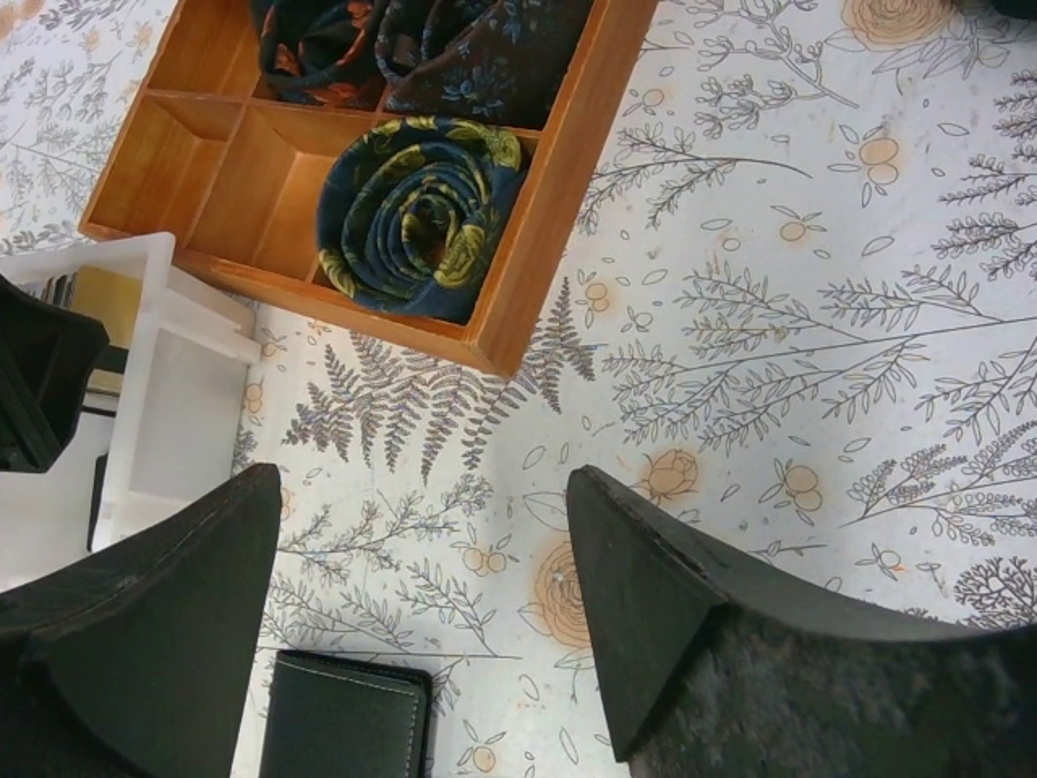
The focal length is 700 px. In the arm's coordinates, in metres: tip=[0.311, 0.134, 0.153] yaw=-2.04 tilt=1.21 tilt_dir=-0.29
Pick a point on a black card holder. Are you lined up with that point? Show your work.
Black card holder: at (350, 705)
Where the gripper would land, going straight down: (590, 540)
Error right in the picture ≈ -0.097 m
Error up in the picture ≈ -0.064 m
Picture right, in the arm's axes = (cos(yaw), sin(yaw)) = (cos(-2.04), sin(-2.04)) = (-0.452, -0.892)
Picture up, in the arm's axes = (-sin(yaw), cos(yaw)) = (0.892, -0.452)
Move = error right * picture right + error up * picture up = -0.097 * (-0.452, -0.892) + (-0.064) * (0.892, -0.452) = (-0.013, 0.115) m
Goal = tip + move = (0.311, 0.134) + (-0.013, 0.115) = (0.298, 0.249) m
Distance to move = sqrt((-0.013)^2 + 0.115^2) = 0.116 m
Lined up (within 0.02 m)? 0.116 >= 0.02, so no
